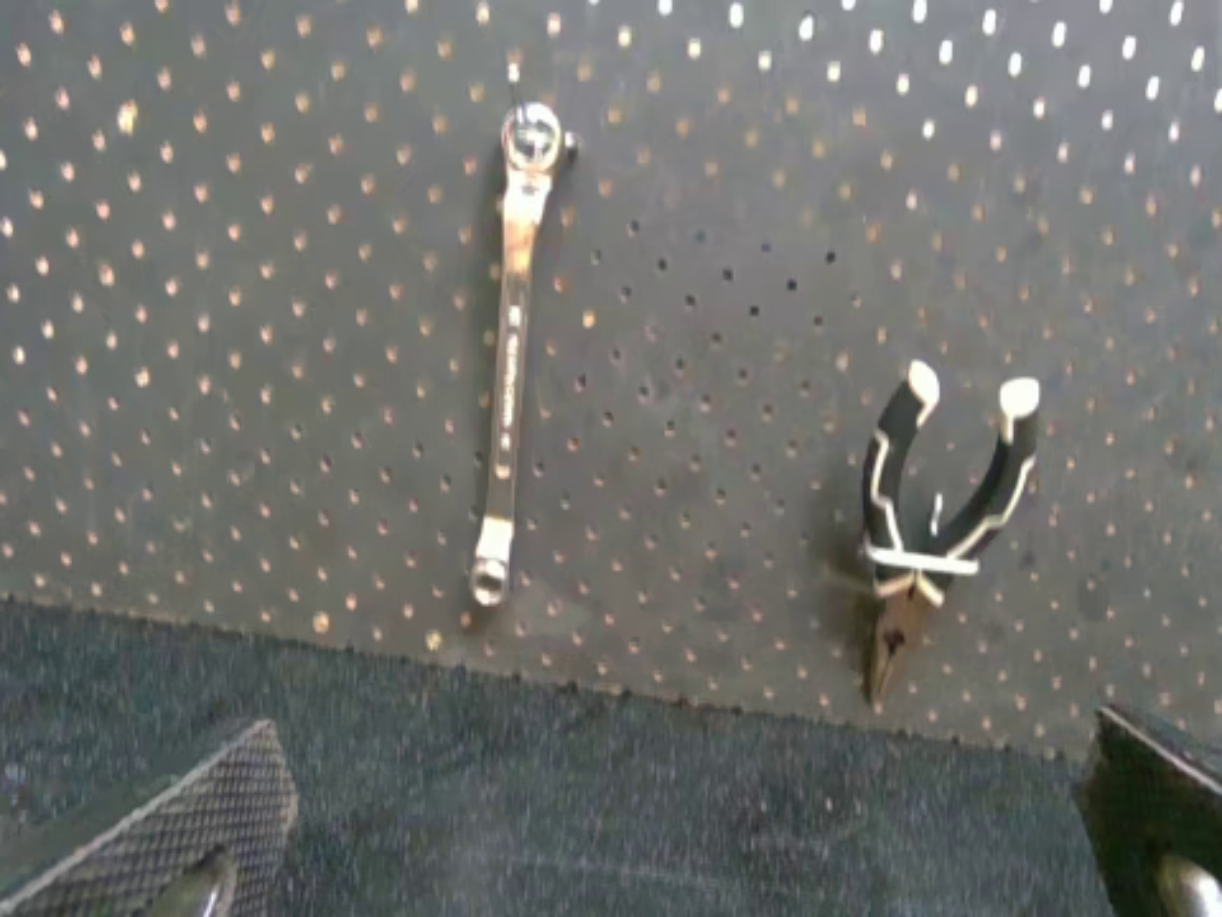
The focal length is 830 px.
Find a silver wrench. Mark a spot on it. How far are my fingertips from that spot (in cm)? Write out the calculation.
Where the fingertips would meet: at (667, 766), depth ≈ 9.6 cm
Silver wrench: at (538, 143), depth ≈ 29.0 cm
Ahead = object depth − fingertip depth = 29.0 − 9.6 = 19.4 cm
Right of the fingertips ≈ -4.5 cm
Down from the fingertips ≈ -14.7 cm
Distance = √(ahead² + right² + down²) = √(19.4² + (-4.5)² + (-14.7)²) = 24.8 cm
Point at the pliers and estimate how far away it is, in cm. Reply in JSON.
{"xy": [922, 559], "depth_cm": 31.8}
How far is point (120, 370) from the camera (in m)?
0.342
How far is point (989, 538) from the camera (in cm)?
31.1
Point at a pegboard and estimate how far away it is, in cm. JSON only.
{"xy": [1136, 202], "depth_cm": 31.1}
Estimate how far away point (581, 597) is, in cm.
37.1
